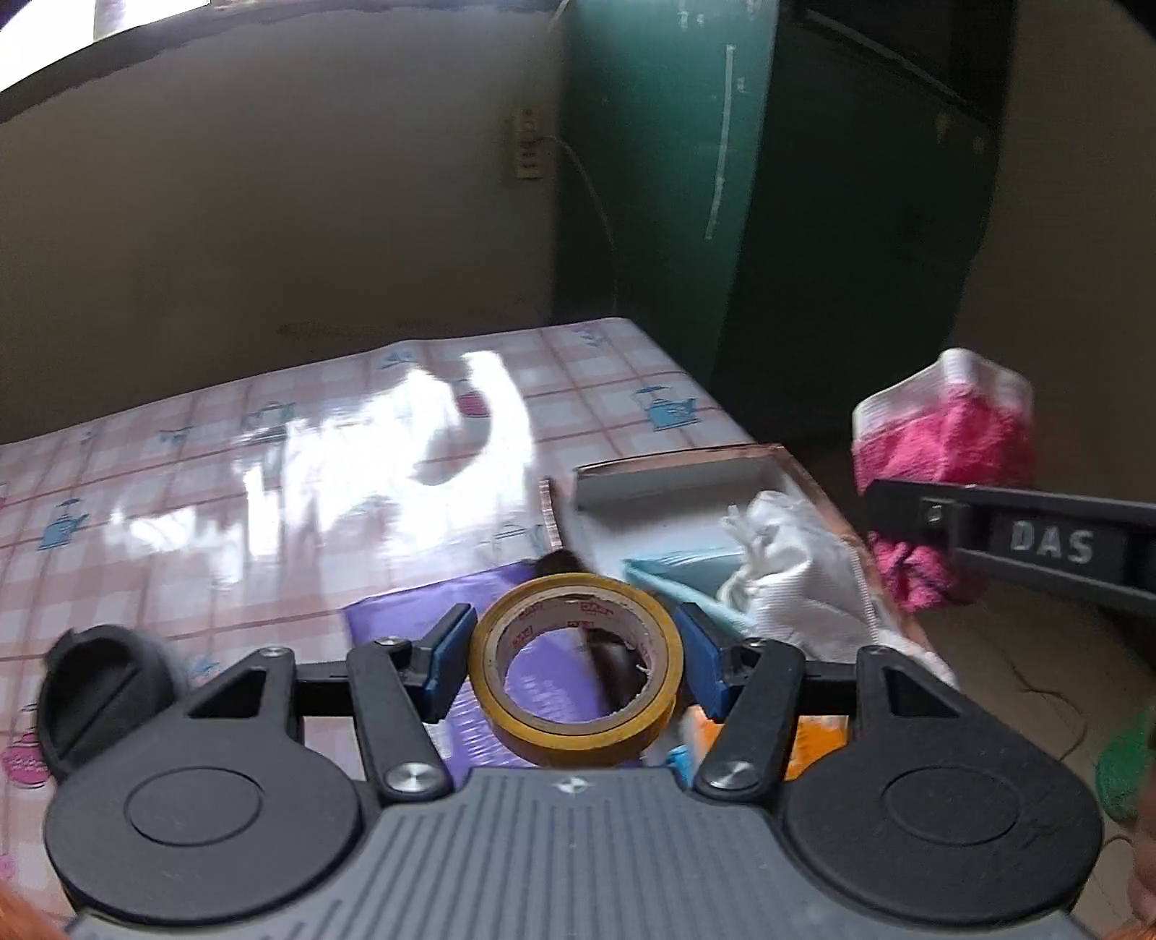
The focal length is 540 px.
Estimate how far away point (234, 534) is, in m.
0.341
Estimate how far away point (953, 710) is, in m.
0.067
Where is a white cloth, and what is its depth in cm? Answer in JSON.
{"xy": [800, 586], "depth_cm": 27.1}
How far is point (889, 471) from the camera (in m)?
0.154
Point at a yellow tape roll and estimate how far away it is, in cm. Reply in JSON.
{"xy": [555, 601], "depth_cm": 15.1}
